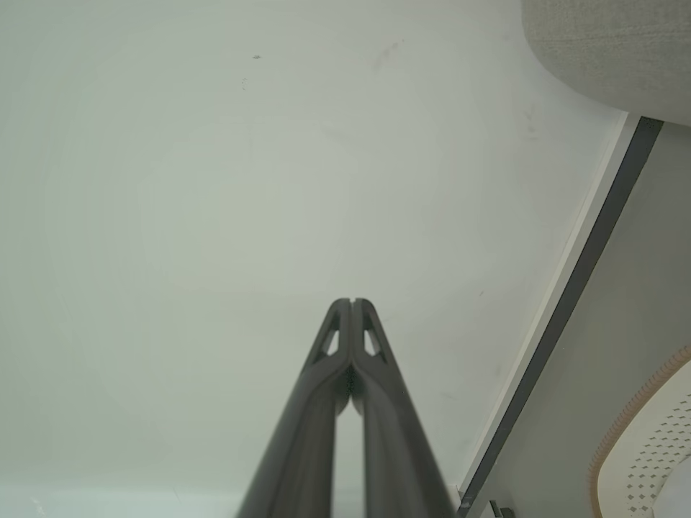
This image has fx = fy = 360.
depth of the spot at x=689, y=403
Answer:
349 mm
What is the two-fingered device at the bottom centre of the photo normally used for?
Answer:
It is a gripper, used for grasping and holding objects.
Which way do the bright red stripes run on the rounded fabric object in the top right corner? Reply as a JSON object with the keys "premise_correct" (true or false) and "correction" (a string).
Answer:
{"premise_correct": false, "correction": "The rounded fabric object in the top right corner has no bright red stripes; it is a plain greyish beige."}
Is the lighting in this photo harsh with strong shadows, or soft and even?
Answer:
The lighting is soft and fairly even, without strong shadows.
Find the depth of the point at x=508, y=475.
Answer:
835 mm
